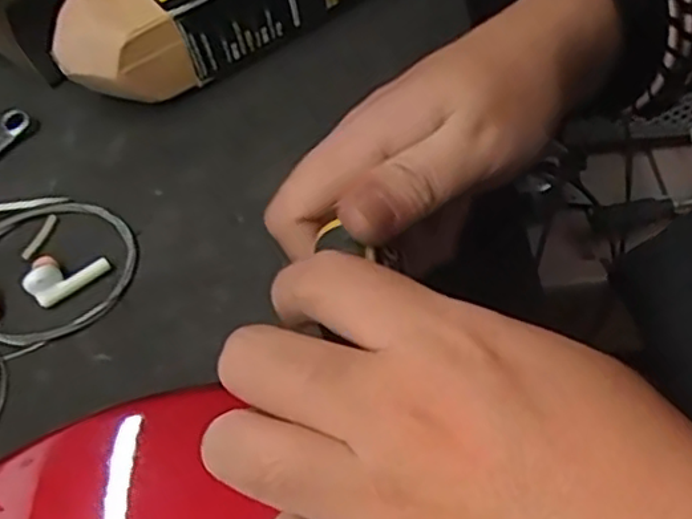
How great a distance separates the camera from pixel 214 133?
0.433 metres

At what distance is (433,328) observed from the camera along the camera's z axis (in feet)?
0.625

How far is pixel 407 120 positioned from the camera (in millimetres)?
278

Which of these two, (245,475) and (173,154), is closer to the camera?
(245,475)

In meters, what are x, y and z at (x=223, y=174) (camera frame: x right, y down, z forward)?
(-0.062, -0.044, 0.412)

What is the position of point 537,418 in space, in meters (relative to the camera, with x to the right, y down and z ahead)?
(0.046, 0.039, 0.173)

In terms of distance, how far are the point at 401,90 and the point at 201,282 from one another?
13.6 centimetres

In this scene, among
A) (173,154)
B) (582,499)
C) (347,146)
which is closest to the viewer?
(582,499)

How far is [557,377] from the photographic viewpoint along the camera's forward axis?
0.180 m

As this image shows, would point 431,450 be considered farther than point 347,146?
No

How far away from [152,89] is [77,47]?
4.0cm

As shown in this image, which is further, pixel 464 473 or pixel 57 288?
pixel 57 288

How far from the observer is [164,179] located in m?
0.409

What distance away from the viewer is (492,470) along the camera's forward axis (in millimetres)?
169

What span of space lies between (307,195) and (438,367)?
111mm

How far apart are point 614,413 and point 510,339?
0.105 feet

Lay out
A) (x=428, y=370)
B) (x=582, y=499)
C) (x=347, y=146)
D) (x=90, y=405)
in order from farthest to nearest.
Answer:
1. (x=90, y=405)
2. (x=347, y=146)
3. (x=428, y=370)
4. (x=582, y=499)

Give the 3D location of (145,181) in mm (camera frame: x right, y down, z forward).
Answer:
(-100, -39, 409)

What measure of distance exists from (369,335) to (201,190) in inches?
8.99

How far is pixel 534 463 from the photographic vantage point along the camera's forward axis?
0.550 ft

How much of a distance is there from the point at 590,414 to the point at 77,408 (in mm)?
233

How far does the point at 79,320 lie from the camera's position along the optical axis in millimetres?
358

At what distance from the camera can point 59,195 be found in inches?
16.10
